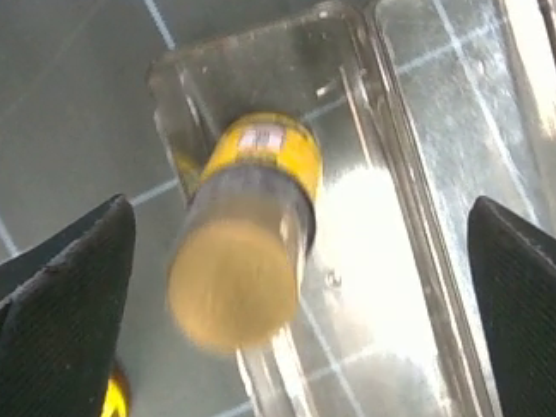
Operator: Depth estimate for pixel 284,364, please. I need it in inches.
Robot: around 12.5 inches
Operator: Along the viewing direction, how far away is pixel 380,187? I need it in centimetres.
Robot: around 29.3 centimetres
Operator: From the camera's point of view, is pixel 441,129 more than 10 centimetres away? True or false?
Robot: true
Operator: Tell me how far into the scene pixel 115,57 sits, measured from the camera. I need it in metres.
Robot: around 0.283 metres
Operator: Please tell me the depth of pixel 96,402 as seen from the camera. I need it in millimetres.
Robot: around 126 millimetres
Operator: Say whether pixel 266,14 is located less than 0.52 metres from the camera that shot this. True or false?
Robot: true
